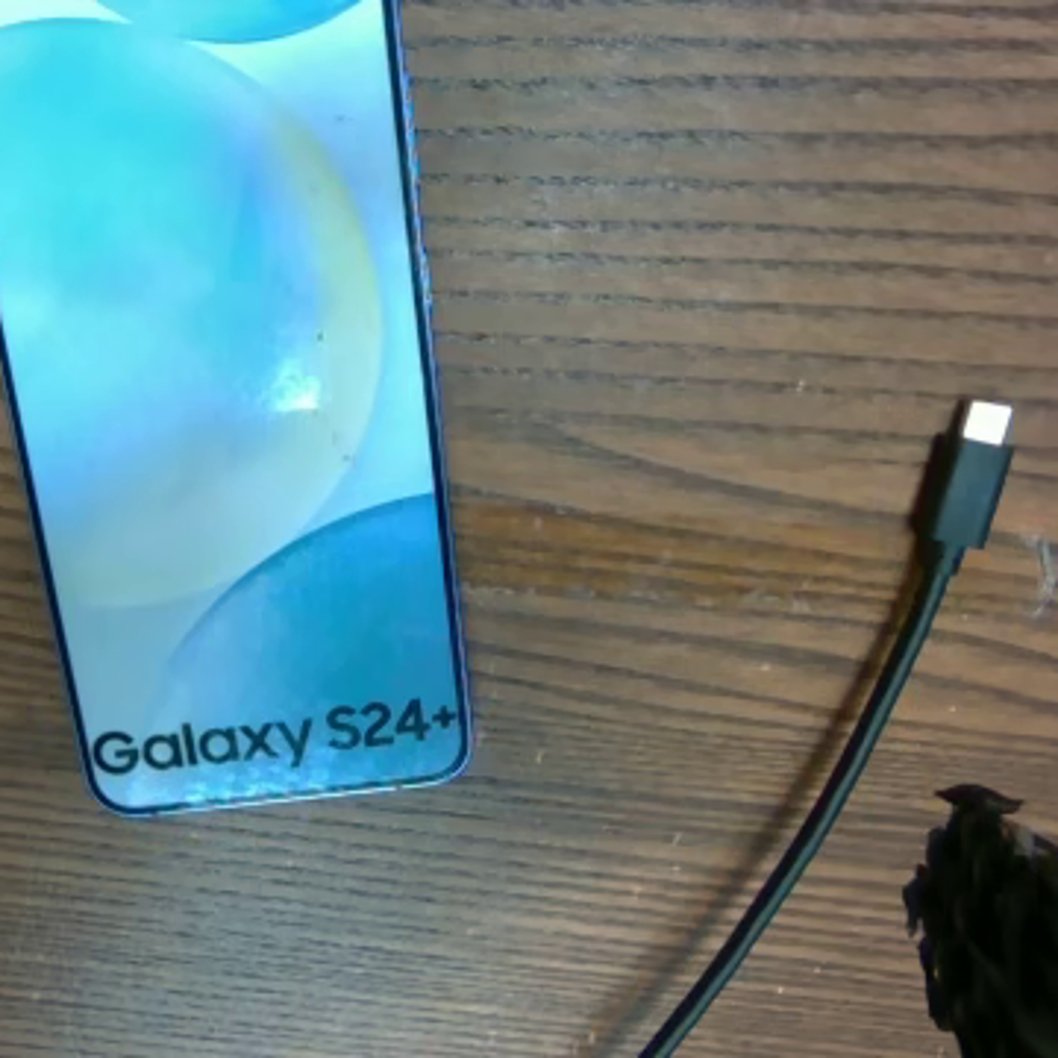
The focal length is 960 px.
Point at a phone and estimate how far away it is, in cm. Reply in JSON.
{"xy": [183, 136], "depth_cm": 15.7}
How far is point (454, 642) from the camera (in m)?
0.179
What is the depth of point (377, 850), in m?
0.198
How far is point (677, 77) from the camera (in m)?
0.165
